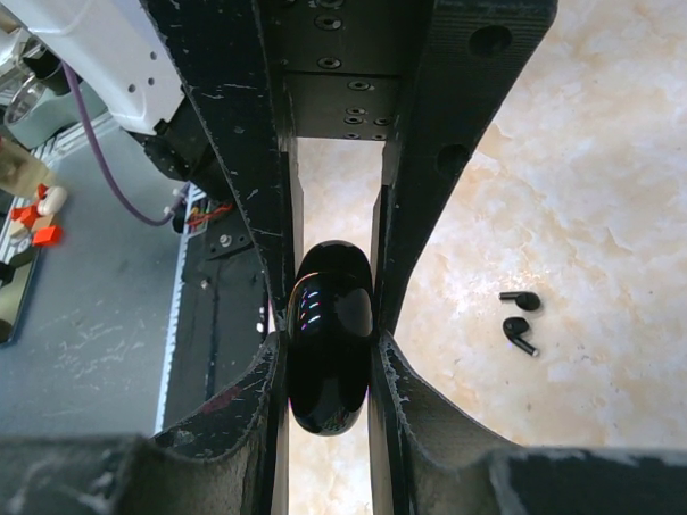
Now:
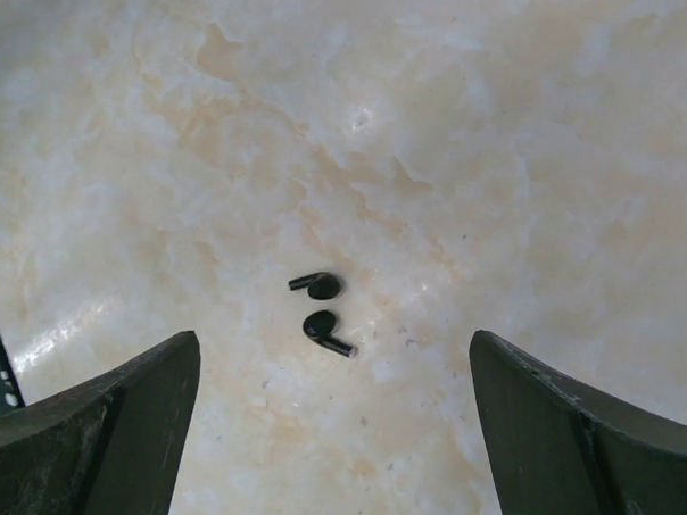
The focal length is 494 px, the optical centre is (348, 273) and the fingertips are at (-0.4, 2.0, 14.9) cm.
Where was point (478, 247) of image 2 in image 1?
[661, 302]
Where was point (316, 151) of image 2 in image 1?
[547, 213]
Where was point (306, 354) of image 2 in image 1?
[498, 346]
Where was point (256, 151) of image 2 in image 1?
[501, 205]
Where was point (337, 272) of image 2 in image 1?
[540, 295]
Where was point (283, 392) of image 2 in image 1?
[469, 370]
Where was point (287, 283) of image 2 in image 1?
[498, 294]
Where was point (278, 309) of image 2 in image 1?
[484, 311]
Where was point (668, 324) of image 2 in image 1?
out of view
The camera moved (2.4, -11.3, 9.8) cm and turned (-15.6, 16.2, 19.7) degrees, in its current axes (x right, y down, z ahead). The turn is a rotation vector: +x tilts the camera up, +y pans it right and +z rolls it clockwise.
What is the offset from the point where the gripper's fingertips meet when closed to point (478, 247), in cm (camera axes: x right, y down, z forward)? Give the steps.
Match in image 1: (661, 302)
Lens distortion: small
With the camera's turn undone = (661, 302) rotated by (15.6, -16.2, -19.7) degrees = (473, 95)
Shift in y = 95 - 247 = -152 px
Pixels from centre = 95 - 273 = -178 px
Depth = (focal length × move down - pixels from centre × move ahead) / shift = (494 × (-11.3) - (-178) × 9.8) / (-152) = (-5582.2 - (-1744.4)) / (-152) = -3837.8 / (-152) = 25.2 cm
Right of the camera = (x - centre x) × depth / focal length = (478 - 348) × 25.2 / 494 = 6.6 cm
Down from the camera = (y - centre y) × depth / focal length = (247 - 273) × 25.2 / 494 = -1.3 cm
Offset = (right, down, depth) - fingertips = (6.6, -1.3, 25.2) - (-0.4, 2.0, 14.9) = (7.0, -3.3, 10.3) cm
Between the fingers? no
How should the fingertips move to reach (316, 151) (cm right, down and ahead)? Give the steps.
Match in image 1: (547, 213)
Lens distortion: small
With the camera's turn undone = (547, 213) rotated by (15.6, -16.2, -19.7) degrees = (354, 35)
Shift in y = 35 - 151 = -116 px
Pixels from centre = 35 - 273 = -238 px
Depth = (focal length × move down - pixels from centre × move ahead) / shift = (494 × (-11.3) - (-238) × 9.8) / (-116) = (-5582.2 - (-2332.4)) / (-116) = -3249.8 / (-116) = 28.0 cm
Right of the camera = (x - centre x) × depth / focal length = (316 - 348) × 28.0 / 494 = -1.8 cm
Down from the camera = (y - centre y) × depth / focal length = (151 - 273) × 28.0 / 494 = -6.9 cm
Offset = (right, down, depth) - fingertips = (-1.8, -6.9, 28.0) - (-0.4, 2.0, 14.9) = (-1.4, -8.9, 13.1) cm
Between the fingers? no
